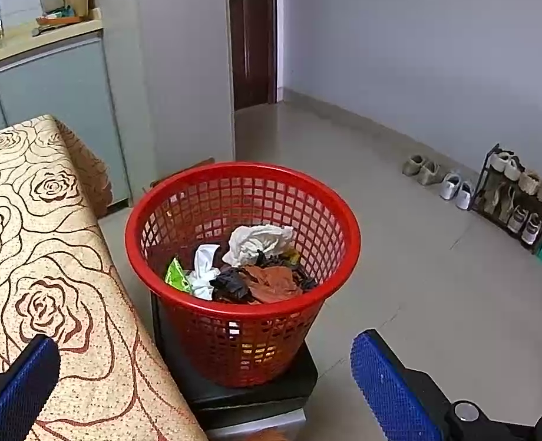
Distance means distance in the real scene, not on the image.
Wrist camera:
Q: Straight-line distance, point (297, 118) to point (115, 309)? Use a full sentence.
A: A string stretched from point (297, 118) to point (115, 309) would measure 214.1 cm.
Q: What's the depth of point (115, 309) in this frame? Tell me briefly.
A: The depth of point (115, 309) is 22.4 cm.
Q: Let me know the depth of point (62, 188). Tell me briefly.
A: Point (62, 188) appears at a camera distance of 33.9 cm.
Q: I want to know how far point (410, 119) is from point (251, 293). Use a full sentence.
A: Taking depth into account, point (410, 119) and point (251, 293) are 189.3 cm apart.
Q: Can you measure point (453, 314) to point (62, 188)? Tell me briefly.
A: distance from point (453, 314) to point (62, 188) is roughly 116.9 cm
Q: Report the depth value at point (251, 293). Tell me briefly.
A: The camera is separated from point (251, 293) by 29.2 cm.
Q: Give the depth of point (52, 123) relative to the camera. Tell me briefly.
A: The distance from the camera to point (52, 123) is 49.5 cm.
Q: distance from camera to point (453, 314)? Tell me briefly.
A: Along the camera's viewing axis, point (453, 314) is 107.6 cm out.
